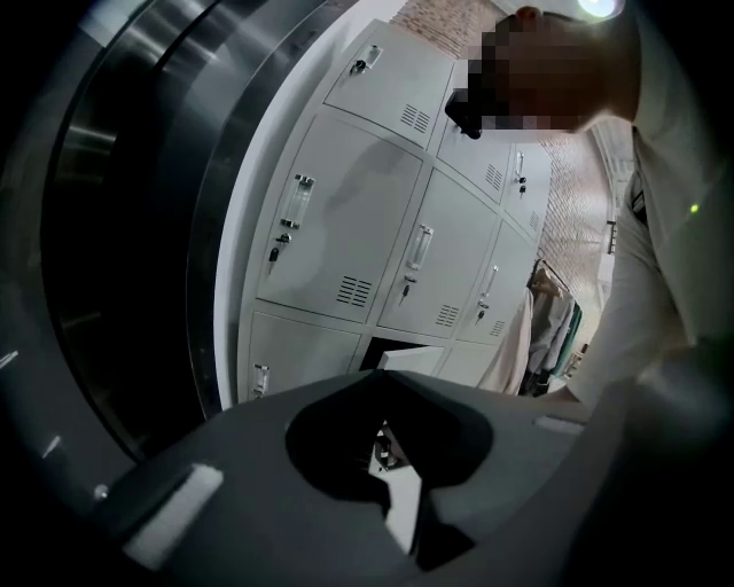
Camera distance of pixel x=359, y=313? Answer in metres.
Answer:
Around 0.407 metres.
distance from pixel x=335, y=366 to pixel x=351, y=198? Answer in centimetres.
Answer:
Around 41.2 centimetres.
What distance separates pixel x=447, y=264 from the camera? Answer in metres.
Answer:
Around 0.454 metres.
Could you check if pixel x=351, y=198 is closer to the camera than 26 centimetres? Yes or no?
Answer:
No.
